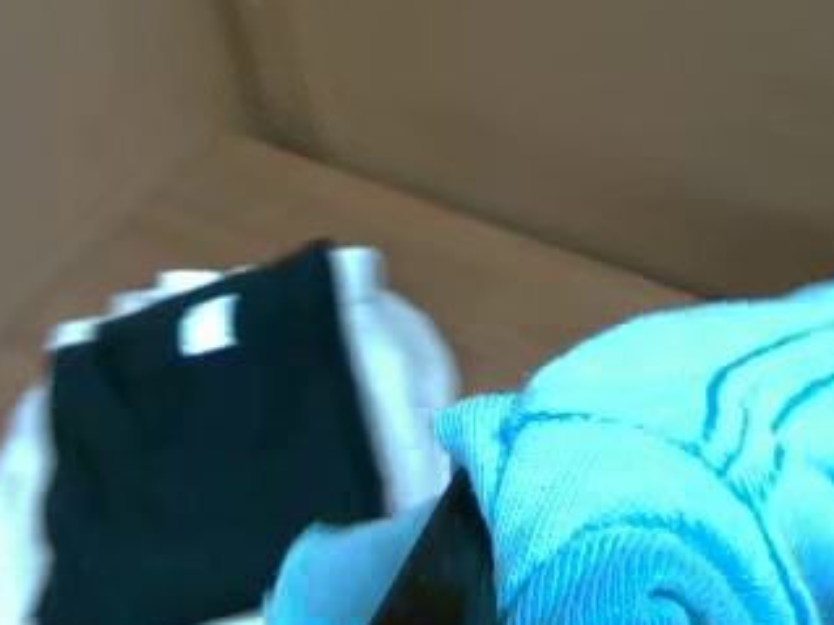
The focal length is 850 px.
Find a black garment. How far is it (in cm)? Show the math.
Position in the image: (213, 448)
Edge pixels: (48, 497), (356, 405)
Size in the image = sqrt((356 - 48)^2 + (497 - 405)^2) = 321 px
Physical size ≈ 17.4 cm
Depth = focal length * physical size / size in the image = 850 * 17.4 / 321 = 46.1 cm
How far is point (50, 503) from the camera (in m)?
0.464
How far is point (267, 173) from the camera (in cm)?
80.5
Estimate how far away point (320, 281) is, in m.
0.538
